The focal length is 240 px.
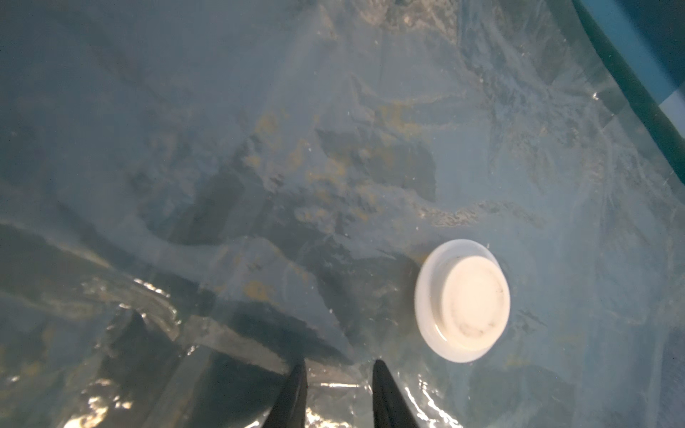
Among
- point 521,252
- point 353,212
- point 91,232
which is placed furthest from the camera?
point 521,252

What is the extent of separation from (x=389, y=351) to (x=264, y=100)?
11.0 centimetres

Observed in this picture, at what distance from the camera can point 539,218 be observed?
150mm

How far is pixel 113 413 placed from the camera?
72 mm

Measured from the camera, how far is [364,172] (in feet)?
0.347

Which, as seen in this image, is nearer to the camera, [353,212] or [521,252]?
[353,212]

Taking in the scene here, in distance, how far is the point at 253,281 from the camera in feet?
0.285

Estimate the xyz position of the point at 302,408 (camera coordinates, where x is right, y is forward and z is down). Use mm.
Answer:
(-12, 78, 59)

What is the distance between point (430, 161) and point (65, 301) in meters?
0.143

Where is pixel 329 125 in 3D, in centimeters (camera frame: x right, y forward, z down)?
(-0.5, 10.0, -3.5)

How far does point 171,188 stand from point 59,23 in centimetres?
5.2

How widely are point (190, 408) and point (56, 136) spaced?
0.289ft

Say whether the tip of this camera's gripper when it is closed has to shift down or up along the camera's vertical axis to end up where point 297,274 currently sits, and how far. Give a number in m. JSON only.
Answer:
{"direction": "up", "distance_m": 0.030}

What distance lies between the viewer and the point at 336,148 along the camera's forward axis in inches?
3.98

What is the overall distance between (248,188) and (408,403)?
11.2 cm

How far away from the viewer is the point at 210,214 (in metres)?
0.083

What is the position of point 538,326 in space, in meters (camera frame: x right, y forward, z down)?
(0.123, 0.148, 0.063)

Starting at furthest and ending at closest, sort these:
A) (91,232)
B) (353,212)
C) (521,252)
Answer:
(521,252) → (353,212) → (91,232)

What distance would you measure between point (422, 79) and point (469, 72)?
3.3 cm

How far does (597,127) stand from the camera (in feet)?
0.575

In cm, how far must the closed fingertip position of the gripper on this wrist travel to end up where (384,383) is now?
2.3

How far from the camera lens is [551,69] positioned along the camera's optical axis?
0.514 ft

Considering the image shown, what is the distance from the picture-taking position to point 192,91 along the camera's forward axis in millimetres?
81

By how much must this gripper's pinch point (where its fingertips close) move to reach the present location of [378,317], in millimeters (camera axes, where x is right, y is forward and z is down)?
(17, 9, -9)

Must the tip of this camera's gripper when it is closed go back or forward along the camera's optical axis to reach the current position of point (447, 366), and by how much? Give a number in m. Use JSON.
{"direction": "forward", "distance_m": 0.022}

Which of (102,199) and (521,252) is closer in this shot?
(102,199)

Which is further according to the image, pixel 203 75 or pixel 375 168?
pixel 375 168
